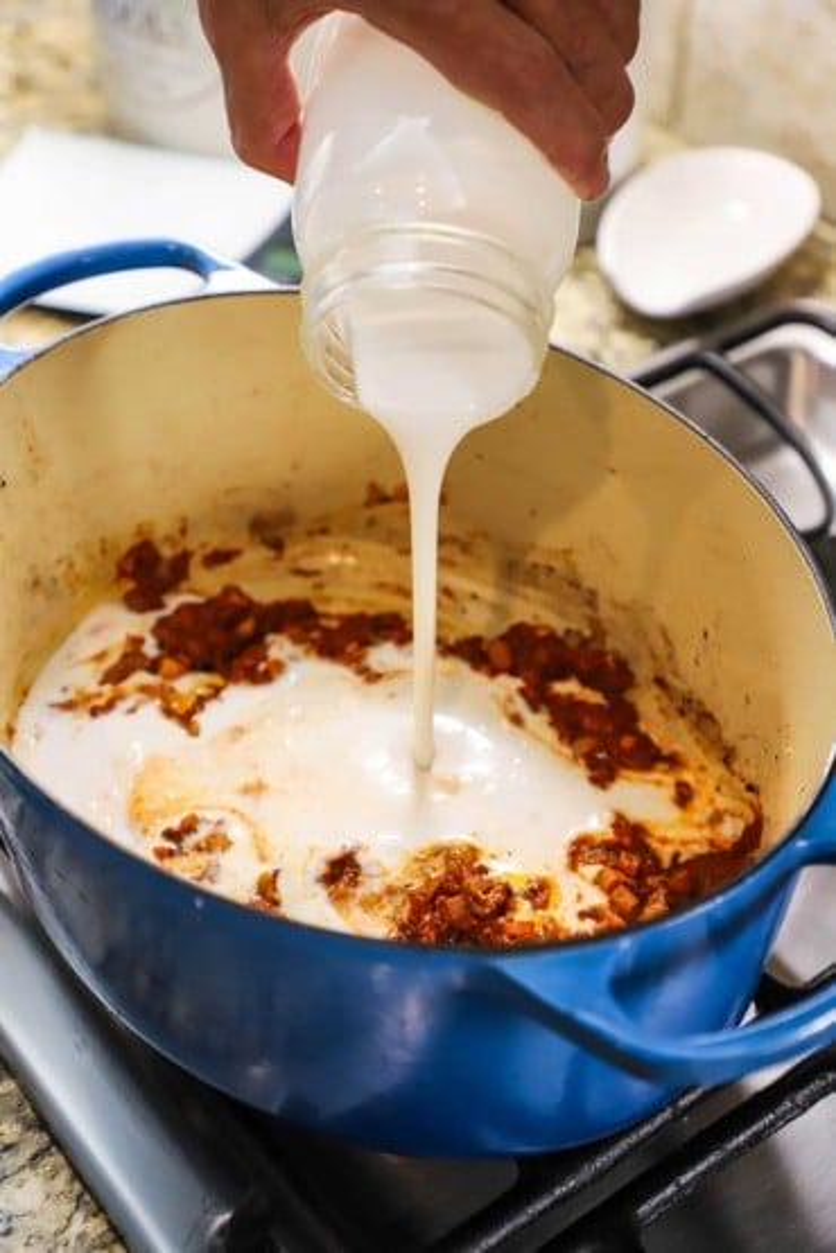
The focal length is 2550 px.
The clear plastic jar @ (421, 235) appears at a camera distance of 0.75 metres.
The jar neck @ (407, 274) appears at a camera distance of 0.75 metres.
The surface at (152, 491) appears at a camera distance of 0.97 metres.
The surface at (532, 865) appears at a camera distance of 0.89 metres.
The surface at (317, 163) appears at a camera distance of 0.77 metres.
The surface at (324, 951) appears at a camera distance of 0.66 metres.
